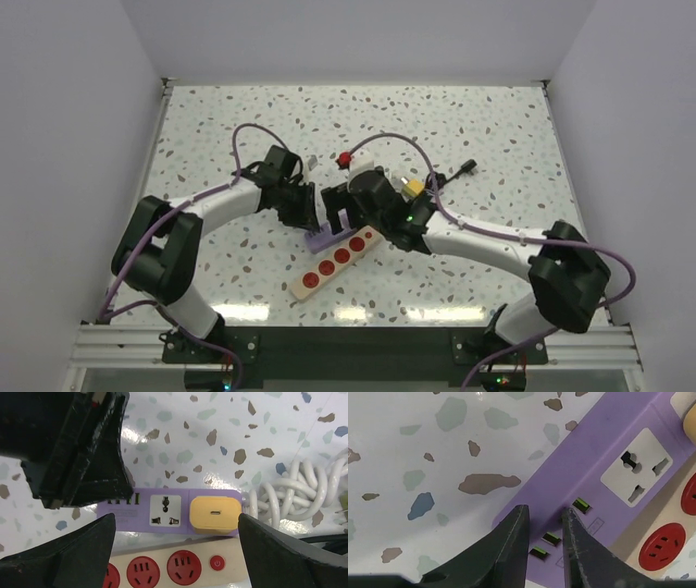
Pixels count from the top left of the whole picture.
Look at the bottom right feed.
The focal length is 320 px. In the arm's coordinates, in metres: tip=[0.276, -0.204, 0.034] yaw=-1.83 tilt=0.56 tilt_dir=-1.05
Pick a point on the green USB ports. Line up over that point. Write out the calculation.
Green USB ports: at (581, 503)
Where the gripper would land: (544, 510)
Gap right in the picture ≈ 0.017 m
Gap up in the picture ≈ 0.002 m
Picture right, in the arm's axes = (cos(yaw), sin(yaw)) = (cos(-1.83), sin(-1.83)) = (-0.256, -0.967)
Picture up, in the arm's axes = (-sin(yaw), cos(yaw)) = (0.967, -0.256)
Move = gap right × picture right + gap up × picture up = 0.017 × (-0.256, -0.967) + 0.002 × (0.967, -0.256) = (-0.002, -0.017) m
New position = tip + move = (0.276, -0.204) + (-0.002, -0.017) = (0.274, -0.221) m
Distance to move = √((-0.002)² + (-0.017)²) = 0.017 m
Lined up before the move (within 0.02 m)? 0.017 < 0.02, so yes
